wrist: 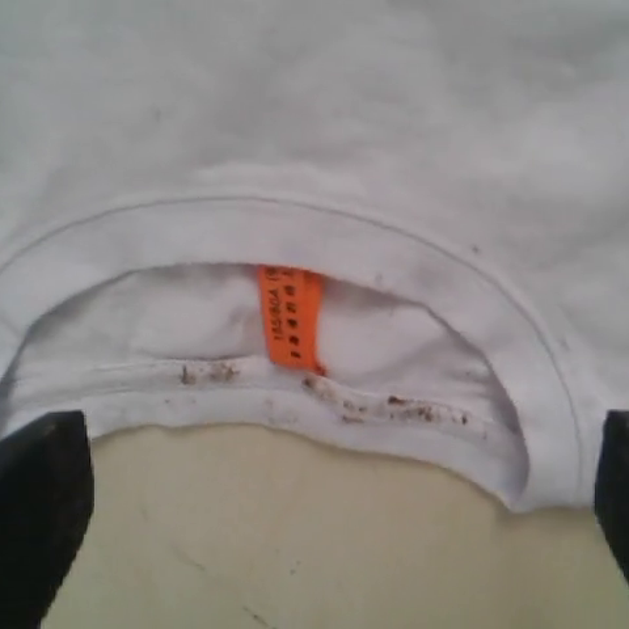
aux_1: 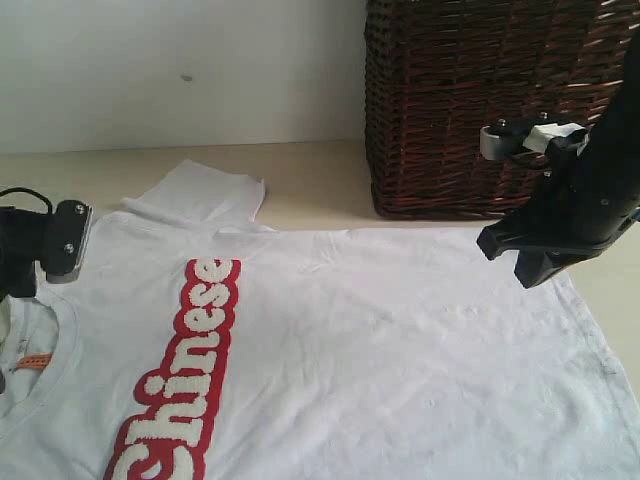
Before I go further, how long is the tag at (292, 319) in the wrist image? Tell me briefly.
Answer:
Around 3.0 centimeters, longest side.
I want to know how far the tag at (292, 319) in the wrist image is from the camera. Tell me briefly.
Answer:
It's about 18.6 centimeters away.
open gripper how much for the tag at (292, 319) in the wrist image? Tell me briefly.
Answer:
1.6 centimeters, roughly.
